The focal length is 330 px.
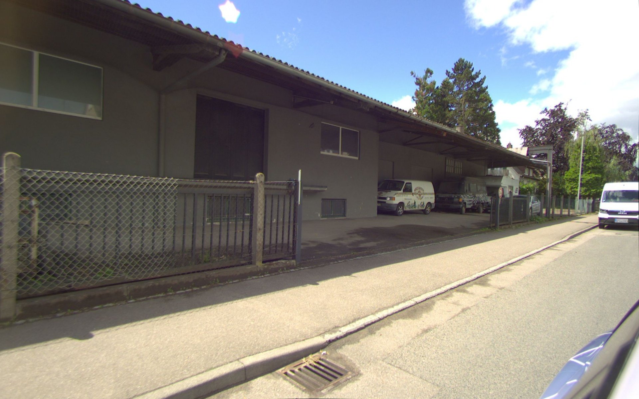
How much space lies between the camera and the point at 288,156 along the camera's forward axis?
12411 mm

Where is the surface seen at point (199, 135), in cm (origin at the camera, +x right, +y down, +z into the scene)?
(-359, -180, 1028)

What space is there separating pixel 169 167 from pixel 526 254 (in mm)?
10022

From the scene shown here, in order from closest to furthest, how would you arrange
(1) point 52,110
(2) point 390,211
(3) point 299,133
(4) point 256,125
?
(1) point 52,110 → (4) point 256,125 → (3) point 299,133 → (2) point 390,211

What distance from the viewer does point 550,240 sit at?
11.5 metres

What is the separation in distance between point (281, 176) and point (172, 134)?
4065 millimetres

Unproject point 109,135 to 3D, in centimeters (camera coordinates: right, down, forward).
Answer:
(-522, -148, 839)

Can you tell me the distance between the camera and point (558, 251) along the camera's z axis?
9426mm

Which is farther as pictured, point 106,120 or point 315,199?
point 315,199

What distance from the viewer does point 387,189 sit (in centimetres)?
1730

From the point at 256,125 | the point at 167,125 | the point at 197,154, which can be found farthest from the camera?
the point at 256,125

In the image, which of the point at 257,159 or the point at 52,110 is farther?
the point at 257,159

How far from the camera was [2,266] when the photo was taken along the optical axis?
3950 millimetres

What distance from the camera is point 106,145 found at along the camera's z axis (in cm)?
836

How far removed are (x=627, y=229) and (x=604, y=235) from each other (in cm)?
435

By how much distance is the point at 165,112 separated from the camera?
934 centimetres

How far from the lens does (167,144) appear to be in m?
9.39

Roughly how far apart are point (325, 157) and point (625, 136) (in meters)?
60.5

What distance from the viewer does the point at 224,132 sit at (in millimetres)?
10851

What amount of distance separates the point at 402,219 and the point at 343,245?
7140 mm

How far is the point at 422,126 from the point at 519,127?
53.9m

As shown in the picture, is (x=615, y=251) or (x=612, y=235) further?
(x=612, y=235)

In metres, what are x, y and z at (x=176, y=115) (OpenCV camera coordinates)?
(-4.00, -2.24, 9.55)
